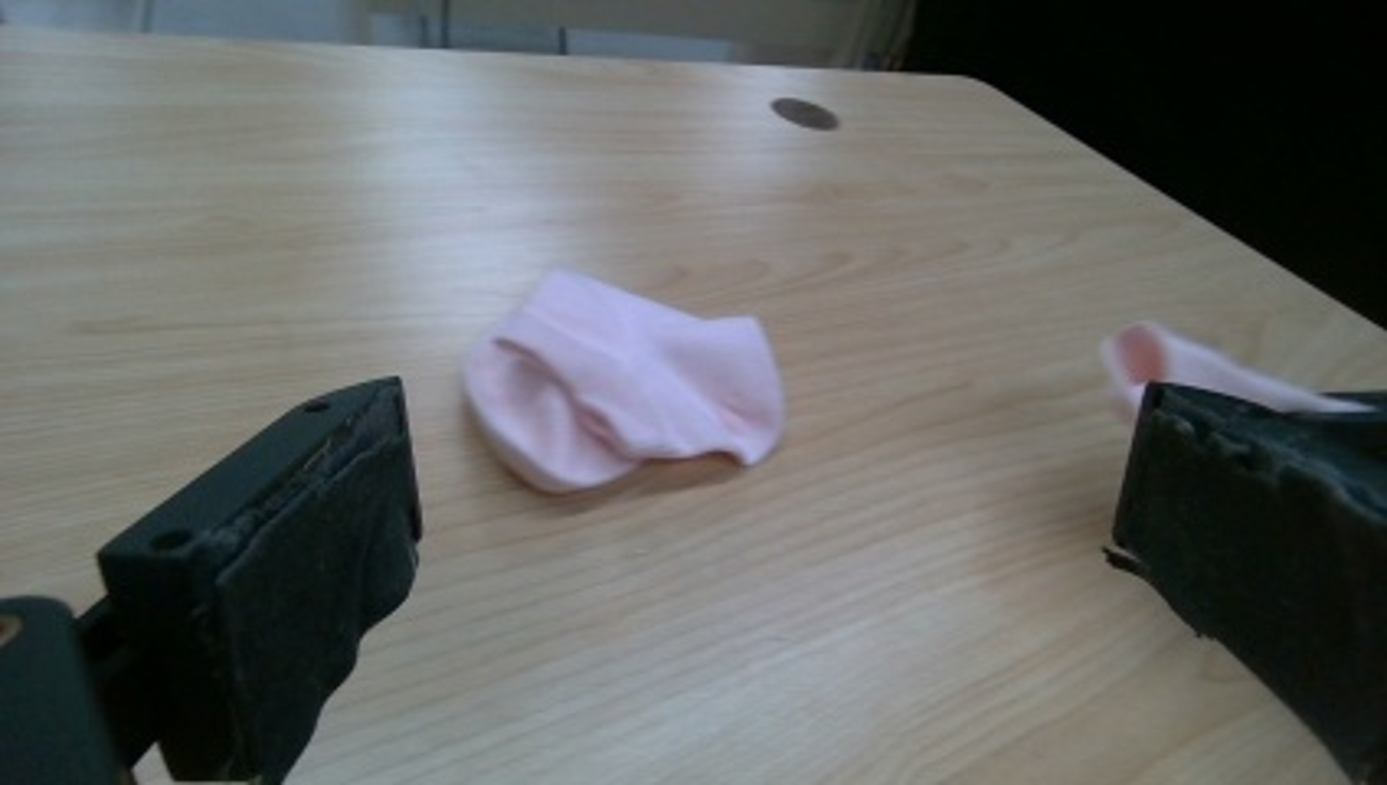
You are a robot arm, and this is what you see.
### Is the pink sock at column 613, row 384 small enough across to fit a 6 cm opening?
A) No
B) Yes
A

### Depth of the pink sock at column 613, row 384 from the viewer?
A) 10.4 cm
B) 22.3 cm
B

